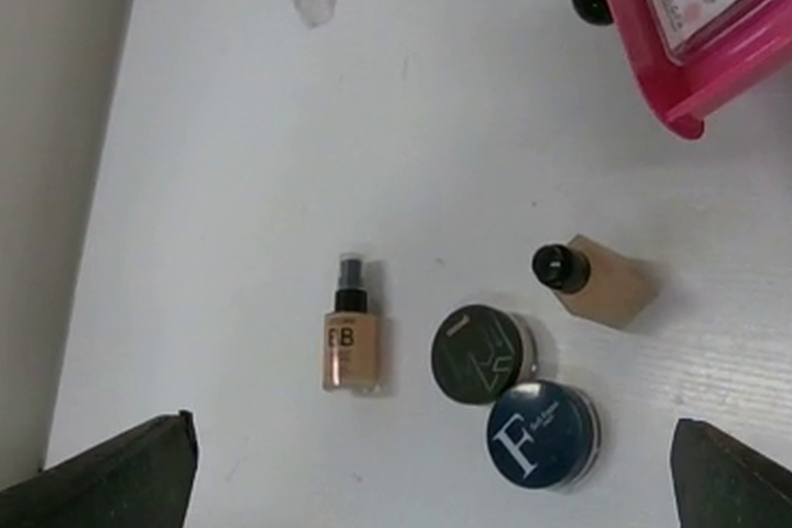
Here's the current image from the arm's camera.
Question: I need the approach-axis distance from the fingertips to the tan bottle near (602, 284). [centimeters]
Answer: 22.0

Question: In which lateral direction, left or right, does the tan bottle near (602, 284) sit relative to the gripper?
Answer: right

